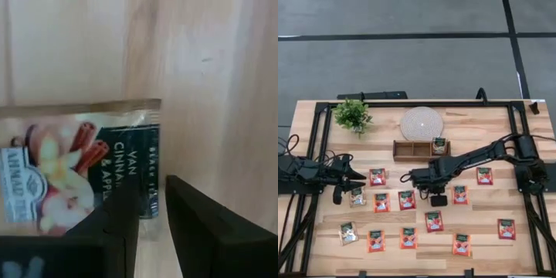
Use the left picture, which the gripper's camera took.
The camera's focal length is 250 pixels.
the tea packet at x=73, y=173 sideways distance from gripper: 3.3 cm to the left
